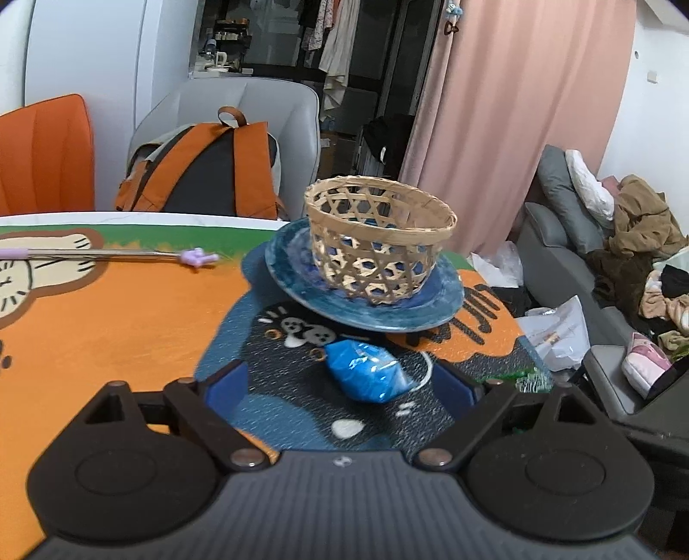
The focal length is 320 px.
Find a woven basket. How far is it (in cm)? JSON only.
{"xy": [379, 241], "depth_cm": 18.8}
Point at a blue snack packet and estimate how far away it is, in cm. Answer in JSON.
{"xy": [364, 377], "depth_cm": 16.5}
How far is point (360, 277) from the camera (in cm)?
21.6
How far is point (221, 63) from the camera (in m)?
1.58
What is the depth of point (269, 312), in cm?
23.2
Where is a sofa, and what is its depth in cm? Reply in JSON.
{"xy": [555, 232], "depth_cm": 143.7}
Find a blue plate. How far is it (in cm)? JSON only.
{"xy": [387, 314], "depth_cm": 20.5}
